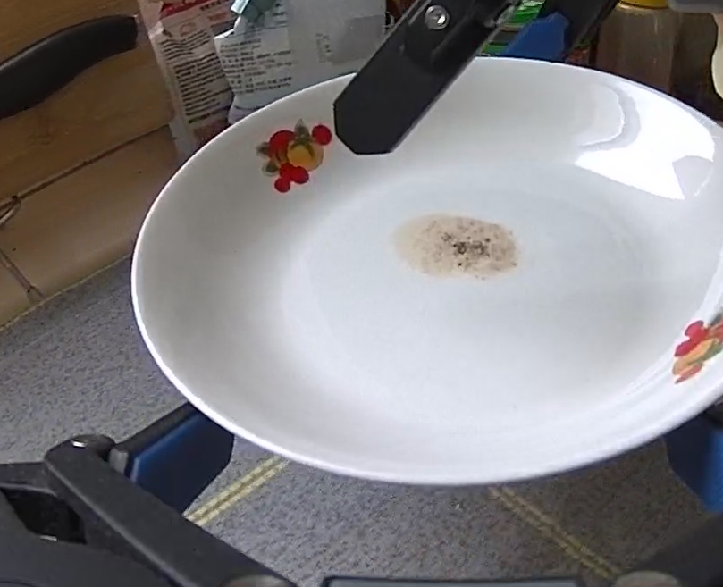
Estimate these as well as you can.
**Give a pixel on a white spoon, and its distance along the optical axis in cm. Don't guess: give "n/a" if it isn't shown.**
n/a

**What's the length of the vector from pixel [200, 96] to pixel [391, 306] in cm? Tell me briefly.**
It comes to 28.3 centimeters.

